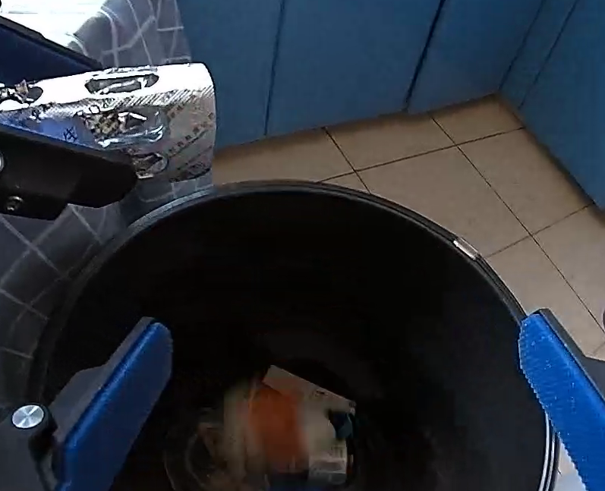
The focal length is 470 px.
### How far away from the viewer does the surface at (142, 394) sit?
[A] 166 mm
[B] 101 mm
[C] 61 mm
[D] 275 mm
[B]

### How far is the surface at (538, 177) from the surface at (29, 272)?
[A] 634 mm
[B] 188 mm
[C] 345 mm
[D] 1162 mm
[D]

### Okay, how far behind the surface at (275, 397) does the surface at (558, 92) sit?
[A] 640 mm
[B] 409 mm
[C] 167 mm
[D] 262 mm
[A]

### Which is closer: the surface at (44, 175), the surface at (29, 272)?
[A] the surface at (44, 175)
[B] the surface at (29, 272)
[A]

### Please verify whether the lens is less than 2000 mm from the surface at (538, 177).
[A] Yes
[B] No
[A]

